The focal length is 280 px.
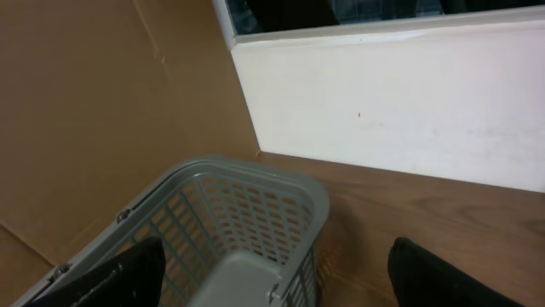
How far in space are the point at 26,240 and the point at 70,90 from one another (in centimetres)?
24.5

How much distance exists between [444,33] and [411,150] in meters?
0.28

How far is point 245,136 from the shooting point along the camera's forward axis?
86.9 cm

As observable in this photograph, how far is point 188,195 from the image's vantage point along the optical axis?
0.51m

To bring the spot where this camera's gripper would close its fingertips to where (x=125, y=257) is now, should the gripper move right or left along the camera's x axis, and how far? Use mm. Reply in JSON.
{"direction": "left", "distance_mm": 42}

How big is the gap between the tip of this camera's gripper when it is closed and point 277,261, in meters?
0.50

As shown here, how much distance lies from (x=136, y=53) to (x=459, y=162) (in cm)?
75.1

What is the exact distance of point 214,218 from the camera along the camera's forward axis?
554mm

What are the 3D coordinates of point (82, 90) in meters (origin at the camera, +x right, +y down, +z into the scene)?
(-0.326, -0.107, 0.464)

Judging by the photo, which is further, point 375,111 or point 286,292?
point 375,111

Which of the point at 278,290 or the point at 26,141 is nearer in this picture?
the point at 278,290

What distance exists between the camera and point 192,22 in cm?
63.8

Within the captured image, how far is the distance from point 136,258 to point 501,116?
2.283 ft

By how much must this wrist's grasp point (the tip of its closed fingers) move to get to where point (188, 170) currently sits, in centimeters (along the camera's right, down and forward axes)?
(-15.3, -0.3, 40.1)

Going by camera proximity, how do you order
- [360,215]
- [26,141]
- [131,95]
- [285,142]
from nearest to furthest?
[26,141], [131,95], [360,215], [285,142]

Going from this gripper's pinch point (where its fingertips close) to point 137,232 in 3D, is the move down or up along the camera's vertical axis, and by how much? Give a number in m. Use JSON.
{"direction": "down", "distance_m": 0.091}

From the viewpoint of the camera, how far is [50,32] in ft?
1.37

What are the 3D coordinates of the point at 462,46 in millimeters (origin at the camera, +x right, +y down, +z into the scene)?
(355, -203, 517)

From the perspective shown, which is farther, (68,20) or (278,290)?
(68,20)

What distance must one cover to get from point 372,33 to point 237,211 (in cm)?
46.0

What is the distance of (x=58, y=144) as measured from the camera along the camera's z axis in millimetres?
446

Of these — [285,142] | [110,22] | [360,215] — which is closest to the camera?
[110,22]

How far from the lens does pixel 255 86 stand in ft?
2.62

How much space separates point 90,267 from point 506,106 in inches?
30.53

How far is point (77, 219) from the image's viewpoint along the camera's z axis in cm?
48.5

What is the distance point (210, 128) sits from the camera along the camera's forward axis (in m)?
0.74

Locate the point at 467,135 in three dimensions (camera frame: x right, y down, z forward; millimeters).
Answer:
(427, -41, 606)
